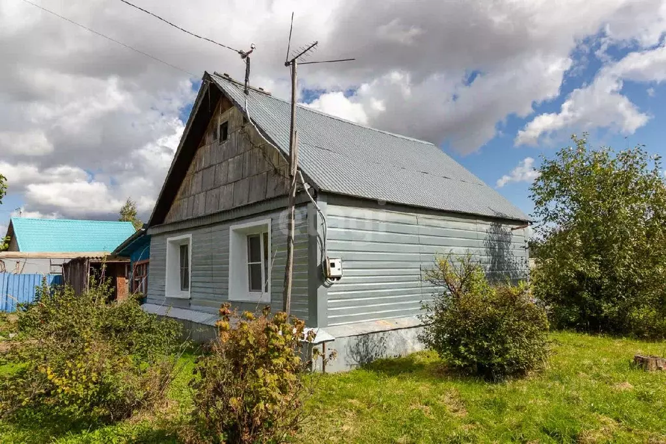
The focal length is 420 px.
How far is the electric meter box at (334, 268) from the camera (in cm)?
756.6
